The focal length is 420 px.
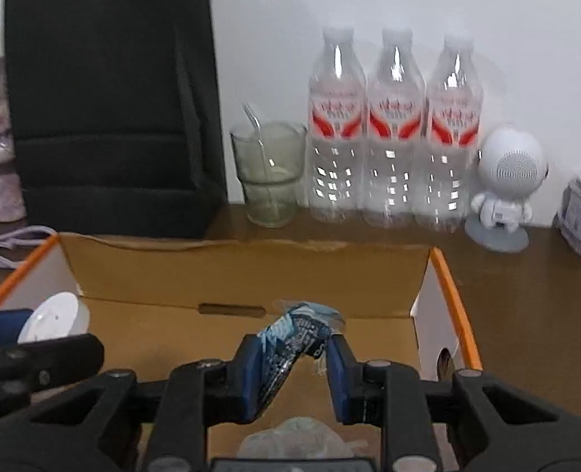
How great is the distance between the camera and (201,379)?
87mm

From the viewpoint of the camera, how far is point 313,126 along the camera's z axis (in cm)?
44.1

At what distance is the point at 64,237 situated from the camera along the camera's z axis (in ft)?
1.10

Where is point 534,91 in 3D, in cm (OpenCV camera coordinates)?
(28.7, -17.3, 41.2)

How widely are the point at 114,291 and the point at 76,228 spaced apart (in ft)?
0.55

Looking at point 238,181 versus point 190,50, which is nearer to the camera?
point 190,50

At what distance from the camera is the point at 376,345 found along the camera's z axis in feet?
1.03

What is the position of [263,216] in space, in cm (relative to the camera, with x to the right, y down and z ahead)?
(-3.2, -2.4, 49.5)

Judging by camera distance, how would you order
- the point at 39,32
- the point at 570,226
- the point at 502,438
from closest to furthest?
1. the point at 502,438
2. the point at 39,32
3. the point at 570,226

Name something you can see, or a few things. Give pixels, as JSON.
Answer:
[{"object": "pale crumpled bag", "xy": [298, 437]}]

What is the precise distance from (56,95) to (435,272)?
1.413 ft

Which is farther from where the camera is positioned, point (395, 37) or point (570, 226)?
point (570, 226)

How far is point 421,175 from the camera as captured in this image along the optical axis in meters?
0.45

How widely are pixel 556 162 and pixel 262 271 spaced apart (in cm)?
39.7

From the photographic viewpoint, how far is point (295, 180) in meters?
0.49

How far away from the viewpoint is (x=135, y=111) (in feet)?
1.31

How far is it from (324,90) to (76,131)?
0.28 m

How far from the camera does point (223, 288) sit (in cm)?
34.5
